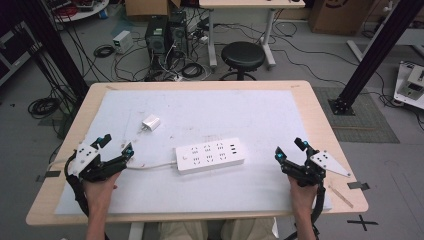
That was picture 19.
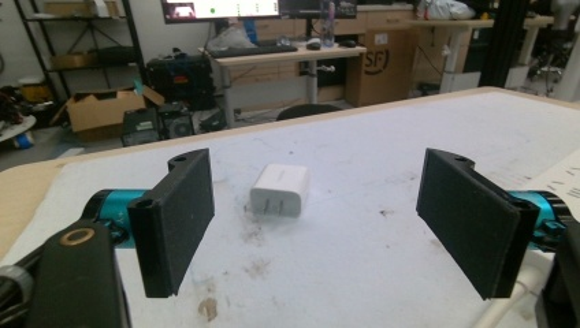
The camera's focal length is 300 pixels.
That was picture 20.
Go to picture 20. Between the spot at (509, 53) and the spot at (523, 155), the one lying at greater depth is the spot at (509, 53).
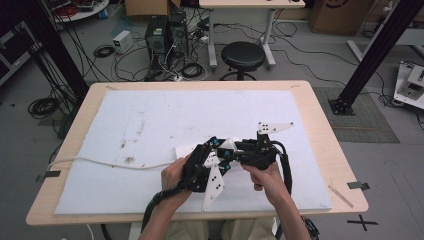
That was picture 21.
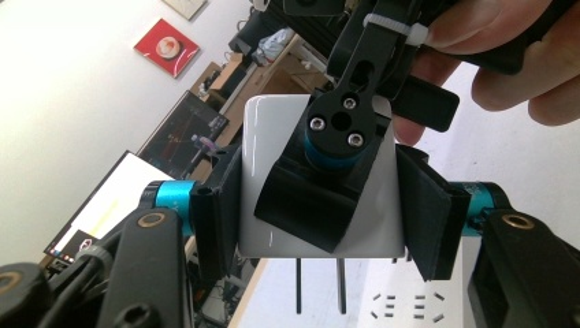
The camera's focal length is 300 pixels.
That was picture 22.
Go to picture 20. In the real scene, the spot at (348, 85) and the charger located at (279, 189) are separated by 2625 mm, point to point.
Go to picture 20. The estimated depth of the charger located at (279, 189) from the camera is 259 mm.
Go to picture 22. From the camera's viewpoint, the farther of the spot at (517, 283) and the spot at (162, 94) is the spot at (162, 94).
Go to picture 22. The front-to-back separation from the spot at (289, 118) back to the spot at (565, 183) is 111 mm.
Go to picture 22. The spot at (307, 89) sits 2779 mm from the camera.
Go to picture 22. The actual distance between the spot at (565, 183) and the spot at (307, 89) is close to 2676 mm.
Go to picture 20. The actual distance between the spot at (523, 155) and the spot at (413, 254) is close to 251 mm.
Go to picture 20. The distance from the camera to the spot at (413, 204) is 282 mm.
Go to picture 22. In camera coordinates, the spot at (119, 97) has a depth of 2888 mm.
